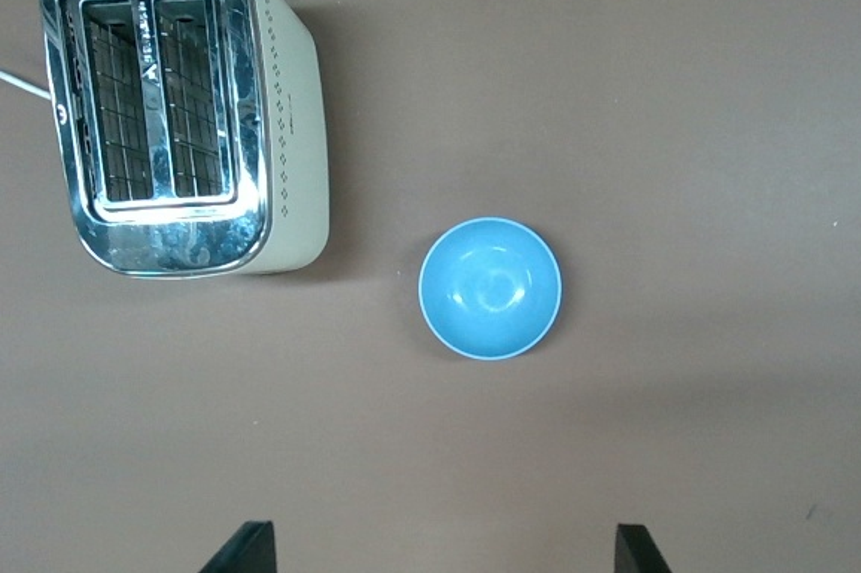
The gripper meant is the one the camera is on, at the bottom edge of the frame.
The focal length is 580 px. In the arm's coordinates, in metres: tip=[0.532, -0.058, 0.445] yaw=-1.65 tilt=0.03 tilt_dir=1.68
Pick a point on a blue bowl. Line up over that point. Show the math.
Blue bowl: at (492, 286)
Spot straight below the gripper: (486, 359)
Gap right in the picture: about 0.008 m
Gap up in the picture: about 0.077 m
Picture right, in the arm's axes = (cos(yaw), sin(yaw)) = (cos(-1.65), sin(-1.65)) = (-0.079, -0.997)
Picture up, in the arm's axes = (-sin(yaw), cos(yaw)) = (0.997, -0.079)
Move = gap right * picture right + gap up * picture up = 0.008 * (-0.079, -0.997) + 0.077 * (0.997, -0.079) = (0.076, -0.014) m
Goal = tip + move = (0.532, -0.058) + (0.076, -0.014) = (0.608, -0.072) m
Distance to move = sqrt(0.076^2 + (-0.014)^2) = 0.077 m
Lined up before the move (within 0.02 m)? 0.077 >= 0.02, so no
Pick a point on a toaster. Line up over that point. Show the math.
Toaster: at (186, 81)
Spot straight below the gripper: (486, 359)
Gap right in the picture: about -0.225 m
Gap up in the picture: about 0.243 m
Picture right, in the arm's axes = (cos(yaw), sin(yaw)) = (cos(-1.65), sin(-1.65)) = (-0.079, -0.997)
Picture up, in the arm's axes = (-sin(yaw), cos(yaw)) = (0.997, -0.079)
Move = gap right * picture right + gap up * picture up = -0.225 * (-0.079, -0.997) + 0.243 * (0.997, -0.079) = (0.260, 0.205) m
Goal = tip + move = (0.532, -0.058) + (0.260, 0.205) = (0.792, 0.147) m
Distance to move = sqrt(0.260^2 + 0.205^2) = 0.331 m
Lined up before the move (within 0.02 m)? 0.331 >= 0.02, so no
